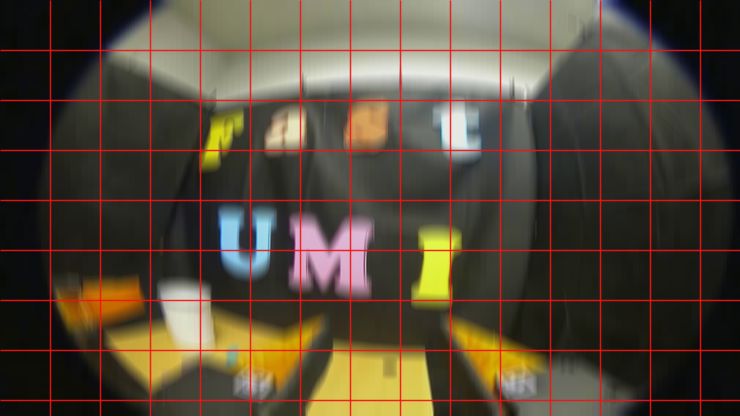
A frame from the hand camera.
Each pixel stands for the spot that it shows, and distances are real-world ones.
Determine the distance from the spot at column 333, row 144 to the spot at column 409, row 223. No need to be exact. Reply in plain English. I get 54 cm.
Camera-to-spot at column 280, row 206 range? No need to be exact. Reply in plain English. Around 104 cm.
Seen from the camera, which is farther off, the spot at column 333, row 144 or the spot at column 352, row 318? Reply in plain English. Probably the spot at column 333, row 144.
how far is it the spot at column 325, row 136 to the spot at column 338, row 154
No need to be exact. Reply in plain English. 14 cm or so.
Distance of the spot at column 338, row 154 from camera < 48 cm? no
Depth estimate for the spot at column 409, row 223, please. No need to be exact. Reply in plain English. Roughly 93 cm.
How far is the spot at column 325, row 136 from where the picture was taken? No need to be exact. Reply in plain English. 107 cm, roughly.
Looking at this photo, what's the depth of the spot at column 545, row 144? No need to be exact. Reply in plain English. Maybe 77 cm.
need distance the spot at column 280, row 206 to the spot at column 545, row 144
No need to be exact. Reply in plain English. I get 123 cm.
